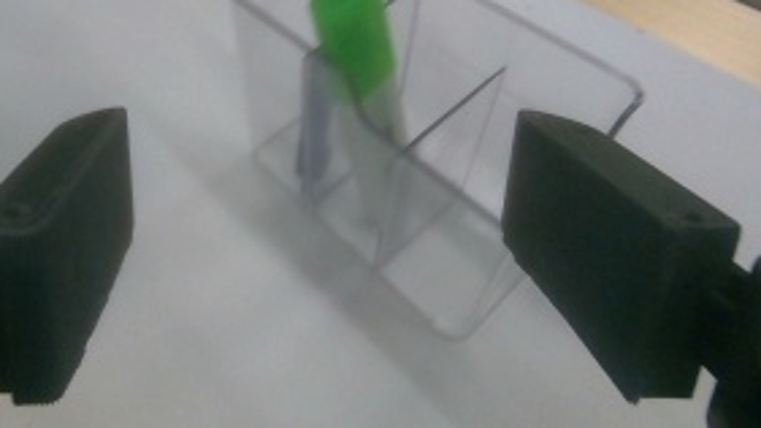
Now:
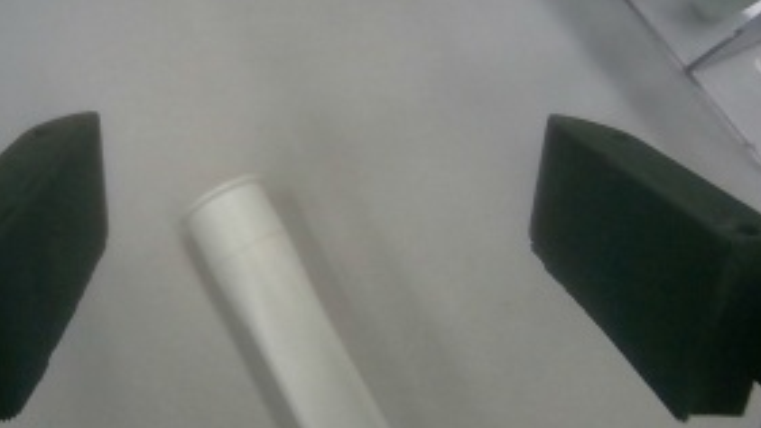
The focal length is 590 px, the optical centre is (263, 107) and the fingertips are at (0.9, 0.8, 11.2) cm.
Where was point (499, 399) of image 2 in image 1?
out of view
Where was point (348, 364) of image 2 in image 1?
out of view
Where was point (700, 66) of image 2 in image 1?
[380, 263]
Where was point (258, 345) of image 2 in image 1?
out of view
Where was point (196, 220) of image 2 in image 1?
out of view
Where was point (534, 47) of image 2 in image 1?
[258, 279]
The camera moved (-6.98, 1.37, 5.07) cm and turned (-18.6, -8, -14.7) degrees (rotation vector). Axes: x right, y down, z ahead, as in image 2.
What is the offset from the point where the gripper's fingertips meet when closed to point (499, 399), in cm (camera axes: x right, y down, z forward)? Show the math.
In image 1: out of view, so can't triangulate
Depth by eye ≈ 16.2 cm
Right of the camera = (x - centre x) · depth / focal length = (499 - 263) · 16.2 / 590 = 6.5 cm
Down from the camera = (y - centre y) · depth / focal length = (399 - 107) · 16.2 / 590 = 8.0 cm
From the fingertips = (right, down, depth) - fingertips = (6.5, 8.0, 16.2) - (0.9, 0.8, 11.2) = (5.6, 7.2, 5.0) cm
If I closed now, would that point be between the fingertips? no
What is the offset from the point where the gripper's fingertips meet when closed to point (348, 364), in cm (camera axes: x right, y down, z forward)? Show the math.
In image 1: out of view, so can't triangulate
Depth by eye ≈ 15.1 cm
Right of the camera = (x - centre x) · depth / focal length = (348 - 263) · 15.1 / 590 = 2.2 cm
Down from the camera = (y - centre y) · depth / focal length = (364 - 107) · 15.1 / 590 = 6.6 cm
From the fingertips = (right, down, depth) - fingertips = (2.2, 6.6, 15.1) - (0.9, 0.8, 11.2) = (1.3, 5.8, 3.9) cm
If I closed now, would that point be between the fingertips? no
